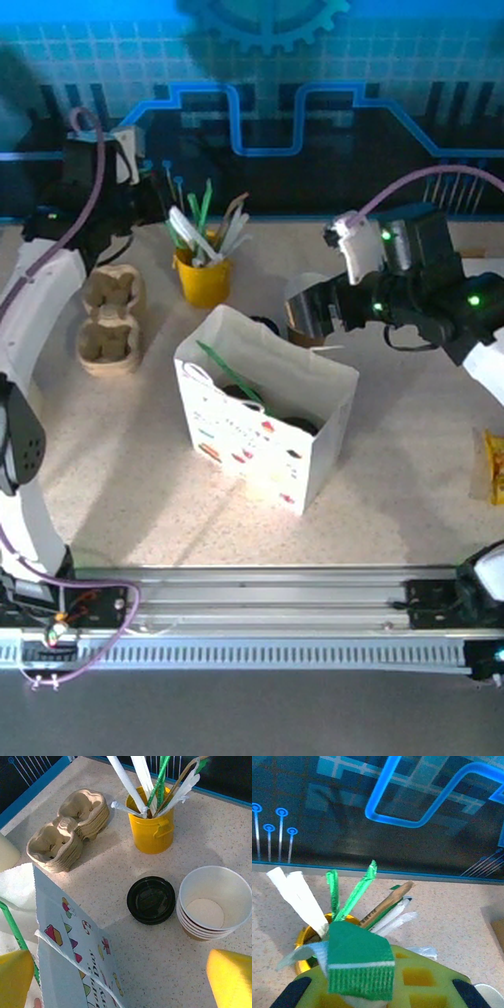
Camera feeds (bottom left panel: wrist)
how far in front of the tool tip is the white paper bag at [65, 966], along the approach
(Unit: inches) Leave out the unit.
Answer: 2.0
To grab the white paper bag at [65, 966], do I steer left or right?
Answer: left
